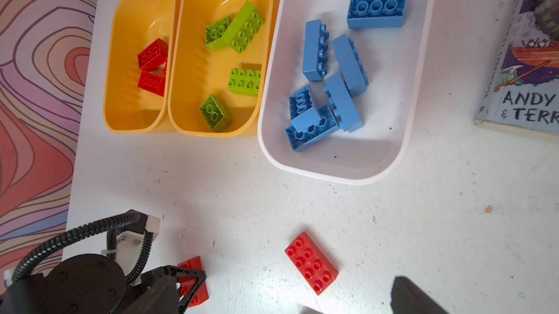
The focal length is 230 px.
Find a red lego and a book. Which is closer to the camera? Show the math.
Red lego: at (311, 262), depth: about 28.7 cm
Book: at (555, 91), depth: about 20.6 cm
Compare the depths: 20.6 < 28.7
Closer: book
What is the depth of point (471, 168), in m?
0.244
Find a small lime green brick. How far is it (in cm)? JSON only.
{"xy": [214, 111], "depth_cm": 36.8}
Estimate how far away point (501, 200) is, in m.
0.232
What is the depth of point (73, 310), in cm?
17.9
